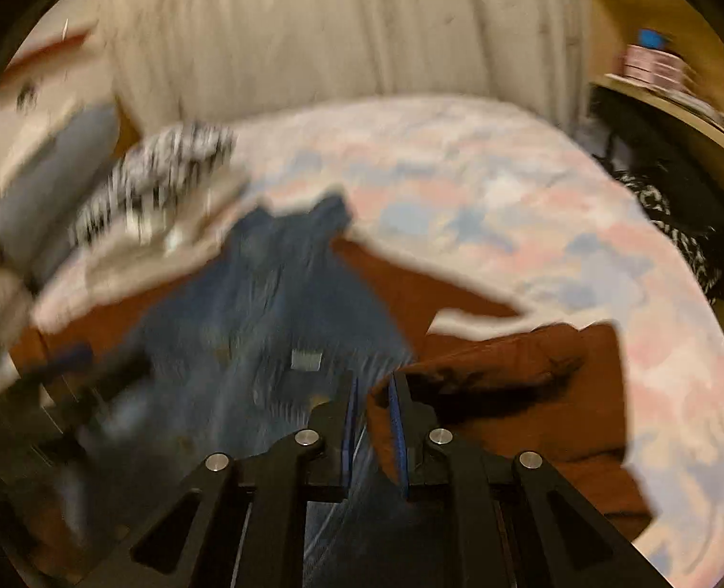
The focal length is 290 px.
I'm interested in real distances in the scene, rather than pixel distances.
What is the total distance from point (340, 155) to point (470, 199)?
0.29 m

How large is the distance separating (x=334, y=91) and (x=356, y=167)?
3.498ft

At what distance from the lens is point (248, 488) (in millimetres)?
60

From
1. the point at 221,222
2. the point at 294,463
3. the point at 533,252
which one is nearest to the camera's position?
the point at 294,463

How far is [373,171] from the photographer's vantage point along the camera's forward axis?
0.46 m

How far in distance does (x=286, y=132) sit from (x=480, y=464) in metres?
0.87

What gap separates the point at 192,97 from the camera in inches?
48.85

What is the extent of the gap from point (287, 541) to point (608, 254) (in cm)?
40.2

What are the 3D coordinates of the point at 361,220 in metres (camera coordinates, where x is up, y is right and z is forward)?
(0.091, -0.001, 0.362)

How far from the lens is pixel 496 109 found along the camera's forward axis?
0.73 metres

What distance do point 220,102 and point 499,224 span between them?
1.68 metres

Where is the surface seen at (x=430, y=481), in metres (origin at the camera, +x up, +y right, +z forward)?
(-0.047, 0.017, 0.062)

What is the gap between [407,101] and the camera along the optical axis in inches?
32.54

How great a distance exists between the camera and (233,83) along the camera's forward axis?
1.19 meters

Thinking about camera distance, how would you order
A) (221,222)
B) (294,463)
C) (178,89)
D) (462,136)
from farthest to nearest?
1. (178,89)
2. (462,136)
3. (221,222)
4. (294,463)

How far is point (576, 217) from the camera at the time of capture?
1.072 ft

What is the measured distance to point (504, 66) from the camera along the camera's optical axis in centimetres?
92.8

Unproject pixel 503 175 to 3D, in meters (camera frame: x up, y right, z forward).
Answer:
(0.199, 0.232, 0.422)

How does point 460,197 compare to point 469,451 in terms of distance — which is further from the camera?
point 460,197

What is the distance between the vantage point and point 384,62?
3.471ft

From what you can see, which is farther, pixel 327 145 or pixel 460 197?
pixel 327 145

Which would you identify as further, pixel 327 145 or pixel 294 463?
pixel 327 145

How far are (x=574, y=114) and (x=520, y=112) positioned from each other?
0.52 m
